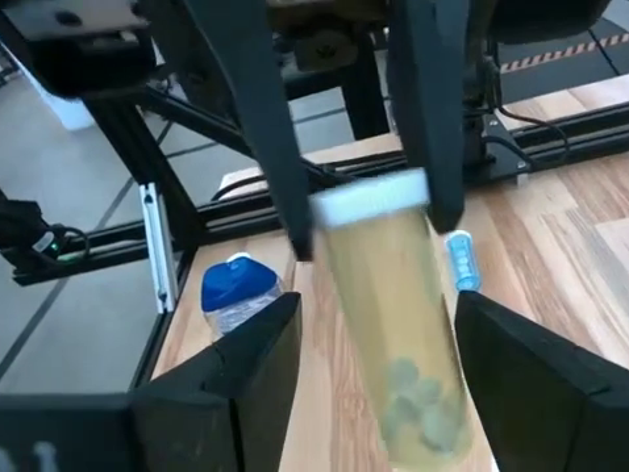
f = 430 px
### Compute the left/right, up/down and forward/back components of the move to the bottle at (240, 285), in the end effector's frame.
Left: 0.096 m; down: 0.109 m; forward: 0.229 m.

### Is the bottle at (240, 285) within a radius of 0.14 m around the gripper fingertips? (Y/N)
N.

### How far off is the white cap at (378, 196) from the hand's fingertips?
0.032 m.

